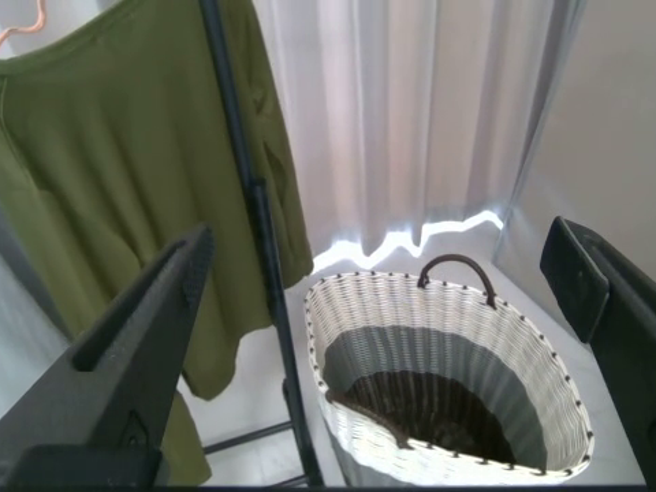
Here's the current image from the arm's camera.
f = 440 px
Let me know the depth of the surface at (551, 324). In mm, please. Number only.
1326
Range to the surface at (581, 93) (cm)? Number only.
112.5
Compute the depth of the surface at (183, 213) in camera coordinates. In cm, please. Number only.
57.4
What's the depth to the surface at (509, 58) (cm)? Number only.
137.2
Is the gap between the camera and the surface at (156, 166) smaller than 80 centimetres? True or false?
true
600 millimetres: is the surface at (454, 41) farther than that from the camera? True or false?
true
